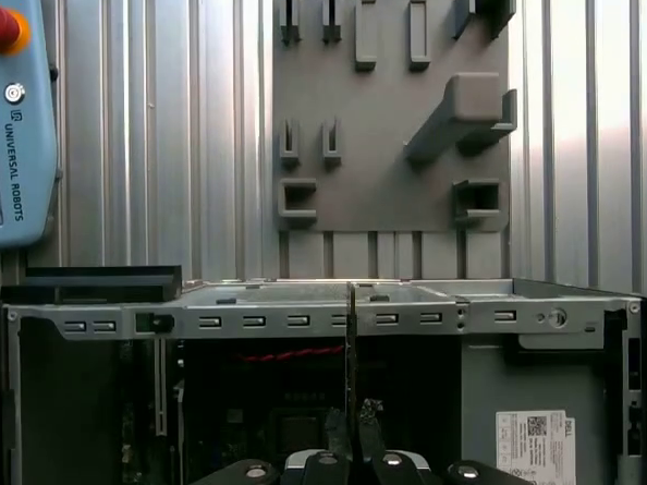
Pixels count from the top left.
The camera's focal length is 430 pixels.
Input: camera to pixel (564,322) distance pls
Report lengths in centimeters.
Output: 21.6
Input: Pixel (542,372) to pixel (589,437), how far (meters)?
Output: 0.044
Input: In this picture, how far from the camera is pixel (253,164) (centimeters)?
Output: 38.6
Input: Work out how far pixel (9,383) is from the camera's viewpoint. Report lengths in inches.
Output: 8.7
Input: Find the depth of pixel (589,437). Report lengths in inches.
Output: 8.9
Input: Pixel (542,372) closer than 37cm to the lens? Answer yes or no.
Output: Yes
